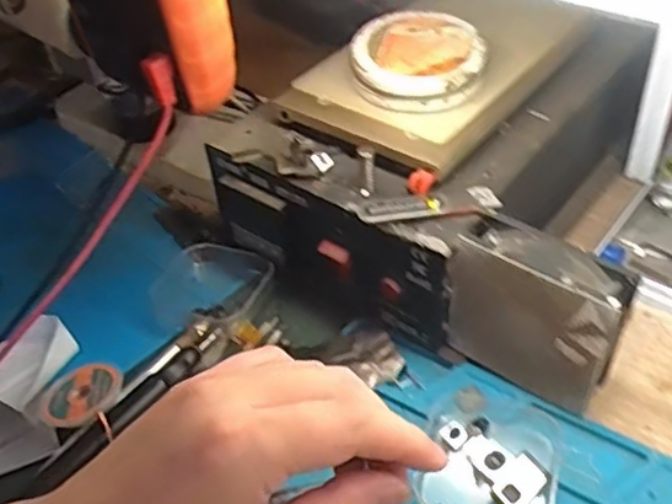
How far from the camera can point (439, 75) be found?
0.385 meters

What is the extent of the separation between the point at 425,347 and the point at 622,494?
0.399 feet

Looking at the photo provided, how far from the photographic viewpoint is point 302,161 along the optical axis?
389mm

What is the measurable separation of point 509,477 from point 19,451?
9.73 inches

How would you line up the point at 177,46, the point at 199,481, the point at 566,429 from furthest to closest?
the point at 566,429, the point at 177,46, the point at 199,481

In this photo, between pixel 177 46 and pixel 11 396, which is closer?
pixel 177 46

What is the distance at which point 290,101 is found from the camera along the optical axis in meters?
0.420

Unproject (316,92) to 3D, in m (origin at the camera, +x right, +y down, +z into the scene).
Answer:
(-0.012, -0.094, 0.432)

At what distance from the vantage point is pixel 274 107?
421 millimetres

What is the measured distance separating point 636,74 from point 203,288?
30.7 cm

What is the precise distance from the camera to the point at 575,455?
349 millimetres

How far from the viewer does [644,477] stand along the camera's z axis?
34.2 centimetres

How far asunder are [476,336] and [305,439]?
16.4cm

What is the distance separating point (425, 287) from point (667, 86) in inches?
8.34

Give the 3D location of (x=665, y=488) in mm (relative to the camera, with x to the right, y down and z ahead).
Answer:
(152, 109, 337)

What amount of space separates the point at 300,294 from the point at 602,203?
22.0 centimetres

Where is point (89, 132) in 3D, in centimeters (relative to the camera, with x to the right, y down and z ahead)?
(-20.3, -9.9, 60.0)

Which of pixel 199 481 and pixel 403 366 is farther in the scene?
pixel 403 366

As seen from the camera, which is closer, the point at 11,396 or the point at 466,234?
the point at 466,234

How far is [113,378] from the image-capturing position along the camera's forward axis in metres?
0.395

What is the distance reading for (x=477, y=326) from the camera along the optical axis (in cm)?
37.6

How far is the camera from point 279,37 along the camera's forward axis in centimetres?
60.2

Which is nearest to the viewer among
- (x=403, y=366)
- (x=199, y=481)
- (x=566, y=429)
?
(x=199, y=481)
